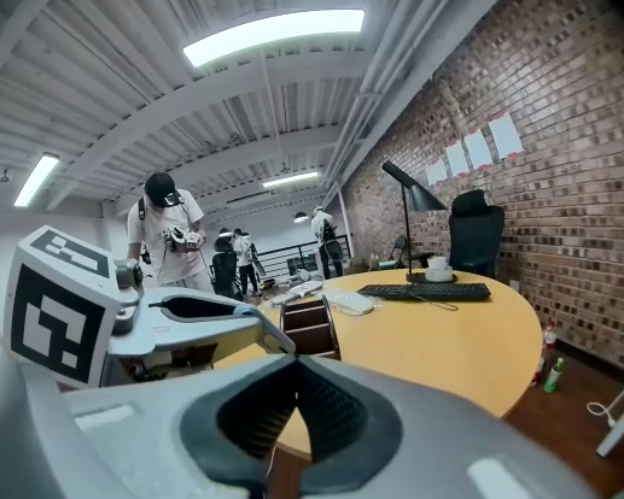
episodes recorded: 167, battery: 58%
Tell me the distance between the camera and the black desk lamp at pixel (x=423, y=198). -> approximately 2.2 feet
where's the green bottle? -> it's on the floor to the right of the table, near the brick wall.
What's the camera depth reading for the keyboard at pixel (x=423, y=293)? -> approximately 1.7 feet
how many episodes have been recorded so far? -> 167 episodes
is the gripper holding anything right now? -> no, there's nothing visible between its fingers.
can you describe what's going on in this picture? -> it's a workspace with a brick wall and a white beamed ceiling, seen from just behind a grey gripper. there's a rounded yellow wooden table with a few things on it, and an office chair by the wall. several people are standing in the background, one of them in a black cap looking down at something in their hands.
